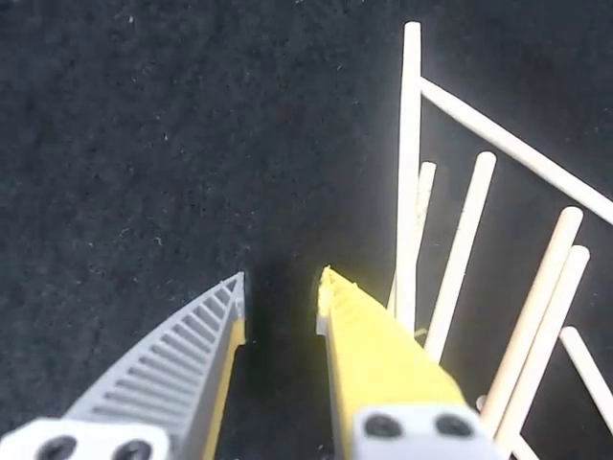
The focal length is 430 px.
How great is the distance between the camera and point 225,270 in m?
0.132

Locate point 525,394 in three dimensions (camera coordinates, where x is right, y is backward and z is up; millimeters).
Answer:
(70, -133, -52)

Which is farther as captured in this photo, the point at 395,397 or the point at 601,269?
the point at 601,269

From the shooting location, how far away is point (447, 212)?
0.458 feet

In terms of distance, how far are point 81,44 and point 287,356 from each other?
0.113 meters

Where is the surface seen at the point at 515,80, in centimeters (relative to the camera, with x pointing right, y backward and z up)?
(7.2, -14.3, 4.7)

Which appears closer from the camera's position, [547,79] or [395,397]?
[395,397]

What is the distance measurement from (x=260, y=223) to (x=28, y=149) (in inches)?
2.80

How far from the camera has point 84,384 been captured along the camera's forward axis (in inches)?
5.03

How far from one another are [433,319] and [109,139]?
113mm

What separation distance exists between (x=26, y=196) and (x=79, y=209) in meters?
0.015

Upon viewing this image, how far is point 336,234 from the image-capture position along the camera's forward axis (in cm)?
13.6

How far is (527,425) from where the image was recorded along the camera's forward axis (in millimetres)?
140

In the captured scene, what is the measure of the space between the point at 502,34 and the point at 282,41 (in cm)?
7.2

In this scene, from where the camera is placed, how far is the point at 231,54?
13.5cm

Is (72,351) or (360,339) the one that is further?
(72,351)

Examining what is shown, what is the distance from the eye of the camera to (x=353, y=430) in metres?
0.072

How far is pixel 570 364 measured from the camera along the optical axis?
0.467ft

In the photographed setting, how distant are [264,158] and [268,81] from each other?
0.024 m

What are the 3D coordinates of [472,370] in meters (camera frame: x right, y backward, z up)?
(0.056, -0.139, -0.046)

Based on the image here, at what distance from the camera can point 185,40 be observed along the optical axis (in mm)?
134
